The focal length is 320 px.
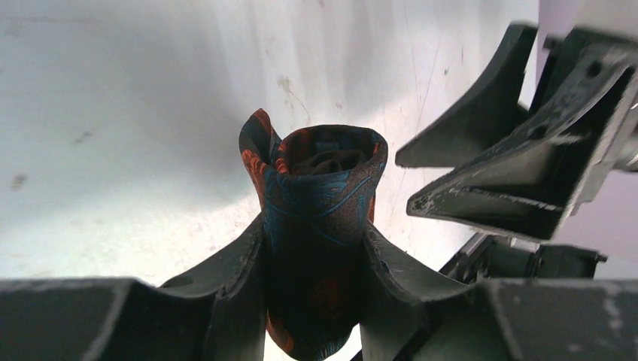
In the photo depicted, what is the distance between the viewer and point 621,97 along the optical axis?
5.45 inches

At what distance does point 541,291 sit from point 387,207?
11.84 inches

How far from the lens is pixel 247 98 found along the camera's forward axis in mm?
207

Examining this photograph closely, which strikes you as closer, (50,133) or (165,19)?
(50,133)

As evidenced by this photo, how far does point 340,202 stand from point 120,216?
130 mm

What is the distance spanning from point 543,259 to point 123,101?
53.2cm

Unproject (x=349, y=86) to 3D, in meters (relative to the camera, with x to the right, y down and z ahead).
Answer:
(0.024, -0.079, 0.270)

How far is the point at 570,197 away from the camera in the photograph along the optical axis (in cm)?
16.7

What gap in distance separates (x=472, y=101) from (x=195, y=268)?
209 millimetres

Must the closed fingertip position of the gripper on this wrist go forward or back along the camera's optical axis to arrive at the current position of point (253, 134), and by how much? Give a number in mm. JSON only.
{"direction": "back", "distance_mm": 18}

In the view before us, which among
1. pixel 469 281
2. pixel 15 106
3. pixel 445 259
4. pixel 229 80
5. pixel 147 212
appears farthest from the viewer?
pixel 469 281

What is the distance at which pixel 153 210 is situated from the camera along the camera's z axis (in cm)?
17.6

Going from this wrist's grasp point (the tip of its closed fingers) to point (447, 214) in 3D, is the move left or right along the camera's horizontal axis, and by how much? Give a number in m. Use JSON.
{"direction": "right", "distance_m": 0.078}

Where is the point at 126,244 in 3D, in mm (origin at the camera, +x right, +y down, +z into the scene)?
(-102, 33, 169)

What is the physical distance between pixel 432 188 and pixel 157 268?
0.534 feet

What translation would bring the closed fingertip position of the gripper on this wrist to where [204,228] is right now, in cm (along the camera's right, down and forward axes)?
(-6.9, 1.1, 4.8)

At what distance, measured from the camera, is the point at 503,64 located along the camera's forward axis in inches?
8.21

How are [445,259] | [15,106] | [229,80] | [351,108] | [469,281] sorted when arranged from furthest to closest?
[469,281]
[445,259]
[351,108]
[229,80]
[15,106]

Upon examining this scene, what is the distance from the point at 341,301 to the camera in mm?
112

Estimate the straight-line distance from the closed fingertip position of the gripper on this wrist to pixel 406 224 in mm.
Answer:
233

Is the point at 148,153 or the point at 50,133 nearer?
the point at 50,133

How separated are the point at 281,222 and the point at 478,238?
0.490m

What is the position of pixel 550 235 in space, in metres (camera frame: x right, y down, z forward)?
(0.128, 0.030, 0.179)

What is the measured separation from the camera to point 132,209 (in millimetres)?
169

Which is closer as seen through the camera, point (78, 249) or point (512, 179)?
point (78, 249)

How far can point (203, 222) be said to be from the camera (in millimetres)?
197

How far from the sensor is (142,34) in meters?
0.162
